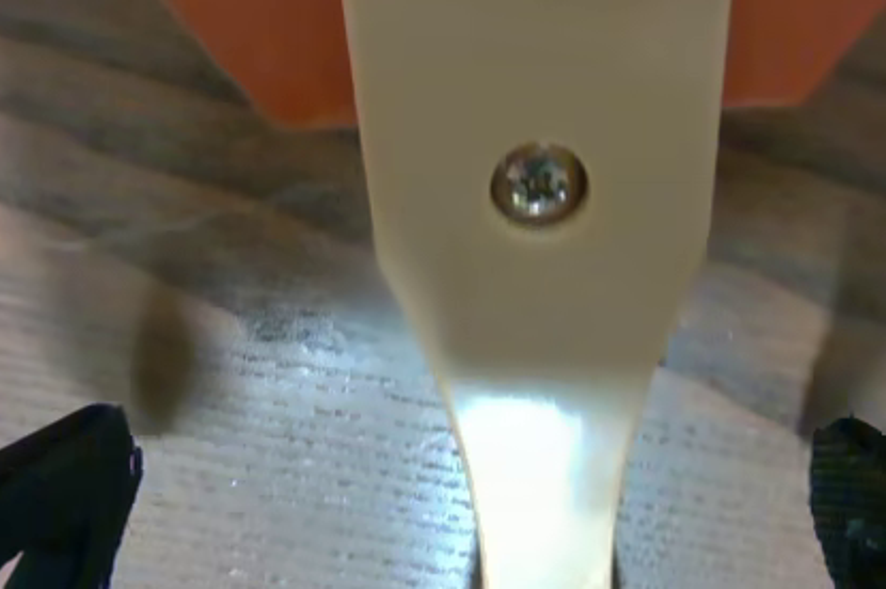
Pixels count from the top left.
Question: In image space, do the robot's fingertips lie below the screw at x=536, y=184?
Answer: yep

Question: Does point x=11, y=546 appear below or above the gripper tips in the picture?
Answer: below

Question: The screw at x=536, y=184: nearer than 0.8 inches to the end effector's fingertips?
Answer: nope

